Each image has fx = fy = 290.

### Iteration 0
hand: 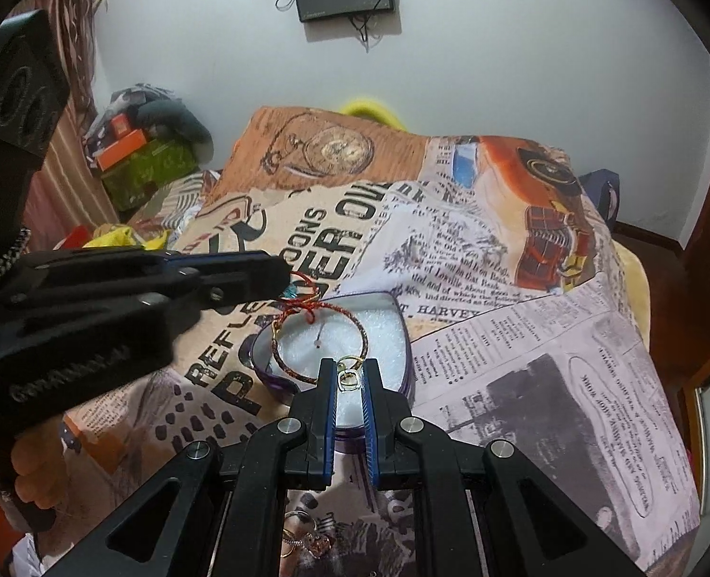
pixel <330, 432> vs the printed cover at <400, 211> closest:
pixel <330, 432>
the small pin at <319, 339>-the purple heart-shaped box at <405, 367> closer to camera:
the purple heart-shaped box

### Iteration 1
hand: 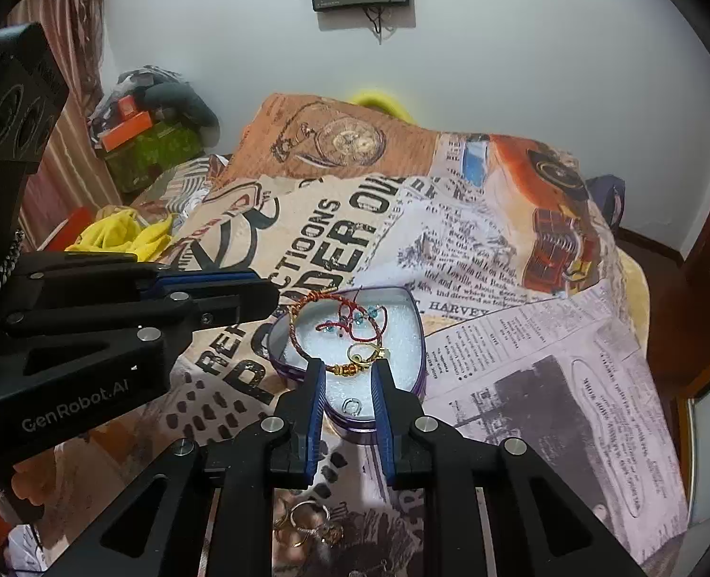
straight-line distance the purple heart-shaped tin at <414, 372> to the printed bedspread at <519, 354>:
0.087 m
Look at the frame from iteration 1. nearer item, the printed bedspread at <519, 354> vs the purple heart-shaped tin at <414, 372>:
the purple heart-shaped tin
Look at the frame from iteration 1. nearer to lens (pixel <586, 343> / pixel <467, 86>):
pixel <586, 343>
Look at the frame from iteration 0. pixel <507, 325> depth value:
0.196 m
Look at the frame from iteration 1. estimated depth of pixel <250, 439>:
0.069 m
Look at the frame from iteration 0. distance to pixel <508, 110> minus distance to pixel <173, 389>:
0.809 m
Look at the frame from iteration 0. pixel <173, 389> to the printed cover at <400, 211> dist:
0.262 m
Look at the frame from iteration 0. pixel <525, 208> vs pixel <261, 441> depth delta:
0.325 m
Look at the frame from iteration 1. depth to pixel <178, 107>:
1.119 m
